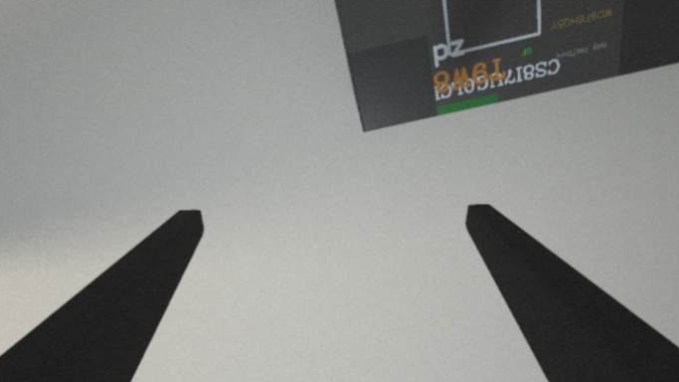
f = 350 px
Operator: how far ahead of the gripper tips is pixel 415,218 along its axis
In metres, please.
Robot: Approx. 0.126m.
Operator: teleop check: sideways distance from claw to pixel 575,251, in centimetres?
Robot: Looks like 18.8cm right.
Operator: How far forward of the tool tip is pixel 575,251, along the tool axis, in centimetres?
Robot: That'd be 12.4cm.
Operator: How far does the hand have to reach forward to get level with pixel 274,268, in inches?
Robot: Approximately 5.0in.
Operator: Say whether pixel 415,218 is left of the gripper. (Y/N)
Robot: N
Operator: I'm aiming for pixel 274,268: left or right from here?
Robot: Confirmed: left.
